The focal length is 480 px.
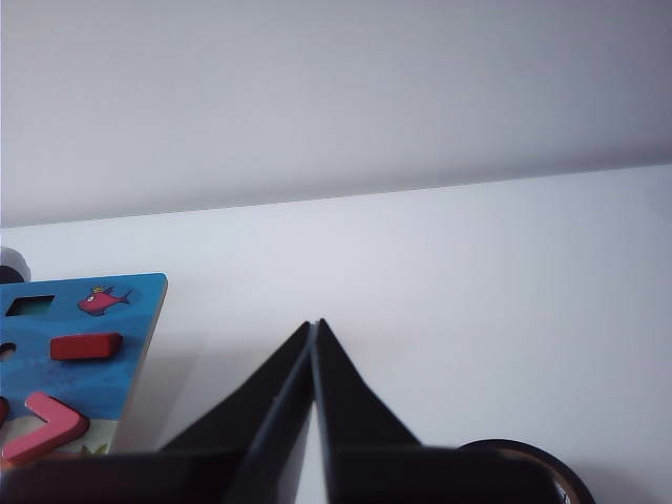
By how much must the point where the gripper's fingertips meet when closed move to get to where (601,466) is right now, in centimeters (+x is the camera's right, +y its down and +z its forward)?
(12.3, 7.1, 7.5)

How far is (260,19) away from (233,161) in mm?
159

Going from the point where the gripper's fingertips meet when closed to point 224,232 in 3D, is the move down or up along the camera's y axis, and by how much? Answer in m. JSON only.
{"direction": "up", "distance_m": 0.044}

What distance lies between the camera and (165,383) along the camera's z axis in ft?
0.976

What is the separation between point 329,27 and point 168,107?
200 millimetres

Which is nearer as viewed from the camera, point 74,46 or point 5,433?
point 5,433

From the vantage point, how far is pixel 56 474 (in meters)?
0.060

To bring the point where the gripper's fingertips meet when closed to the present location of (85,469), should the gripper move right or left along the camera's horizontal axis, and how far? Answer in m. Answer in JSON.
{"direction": "left", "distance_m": 0.024}

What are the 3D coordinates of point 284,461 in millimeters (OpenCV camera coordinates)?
(-12, 44, 101)

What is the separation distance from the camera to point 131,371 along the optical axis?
0.244m

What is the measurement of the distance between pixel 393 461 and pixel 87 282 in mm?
284

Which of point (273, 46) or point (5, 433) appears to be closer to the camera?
point (5, 433)

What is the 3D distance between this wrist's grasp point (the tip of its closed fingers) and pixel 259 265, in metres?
0.300

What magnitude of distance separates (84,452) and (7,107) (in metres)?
0.483

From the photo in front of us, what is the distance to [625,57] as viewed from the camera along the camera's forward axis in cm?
51.6

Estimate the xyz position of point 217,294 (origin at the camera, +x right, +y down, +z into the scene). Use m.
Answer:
(-0.102, 0.035, 0.391)

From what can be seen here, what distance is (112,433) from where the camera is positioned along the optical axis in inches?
8.68

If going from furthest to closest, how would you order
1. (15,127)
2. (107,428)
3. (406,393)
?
1. (15,127)
2. (406,393)
3. (107,428)

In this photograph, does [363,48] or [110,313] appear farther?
[363,48]

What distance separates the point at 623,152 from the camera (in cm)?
57.2

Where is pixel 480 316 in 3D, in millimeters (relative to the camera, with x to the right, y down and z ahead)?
(92, 44, 321)

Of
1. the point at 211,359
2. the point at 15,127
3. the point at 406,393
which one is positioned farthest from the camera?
the point at 15,127

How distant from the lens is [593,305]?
31.9 cm

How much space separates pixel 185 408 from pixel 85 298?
88 millimetres

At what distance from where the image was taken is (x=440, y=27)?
502 mm

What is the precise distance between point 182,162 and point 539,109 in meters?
0.419

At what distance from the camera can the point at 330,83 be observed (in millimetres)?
530
